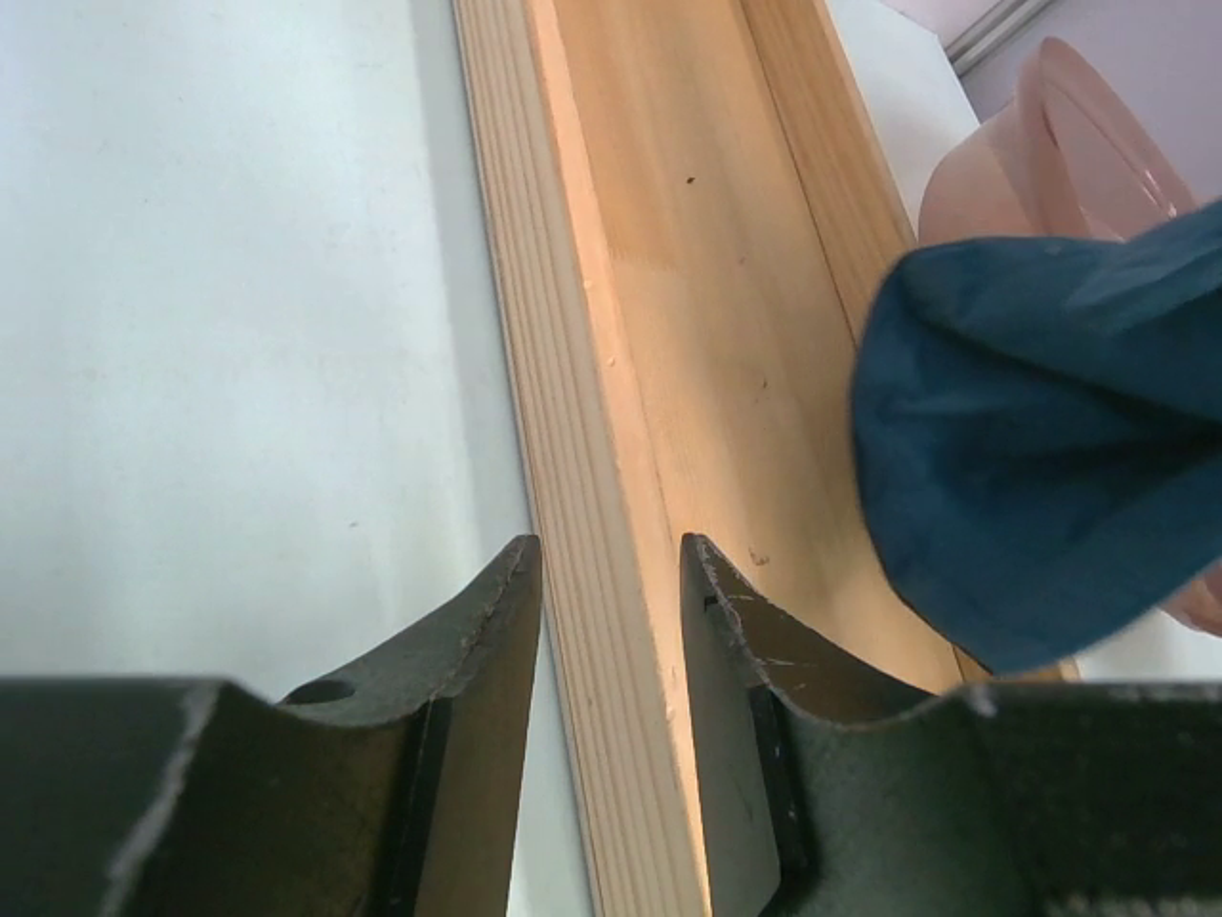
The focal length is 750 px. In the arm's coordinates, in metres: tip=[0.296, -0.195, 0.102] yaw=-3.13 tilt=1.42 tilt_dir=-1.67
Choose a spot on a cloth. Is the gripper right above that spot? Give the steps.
Cloth: pixel (1037, 381)
Spot straight below the gripper: (427, 656)
Error right in the picture ~ 0.166 m
Error up in the picture ~ 0.092 m
Picture right, in the arm's axes = (cos(yaw), sin(yaw)) = (cos(-3.13), sin(-3.13)) = (-1.000, -0.012)
Picture up, in the arm's axes = (-sin(yaw), cos(yaw)) = (0.012, -1.000)
Move = error right * picture right + error up * picture up = 0.166 * (-1.000, -0.012) + 0.092 * (0.012, -1.000) = (-0.165, -0.094) m
Target = tip + move = (0.296, -0.195) + (-0.165, -0.094) = (0.131, -0.289) m
Length of the move = sqrt((-0.165)**2 + (-0.094)**2) = 0.190 m
Lined up (within 0.02 m)? 0.190 >= 0.02, so no
